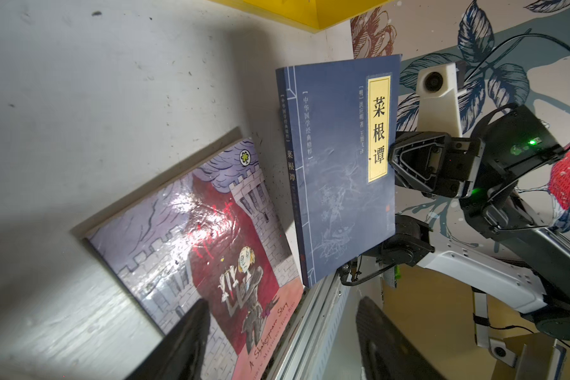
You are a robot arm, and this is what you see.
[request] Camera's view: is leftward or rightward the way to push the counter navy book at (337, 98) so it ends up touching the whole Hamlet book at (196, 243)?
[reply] leftward
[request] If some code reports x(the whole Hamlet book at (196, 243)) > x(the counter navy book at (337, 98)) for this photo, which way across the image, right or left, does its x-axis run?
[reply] left
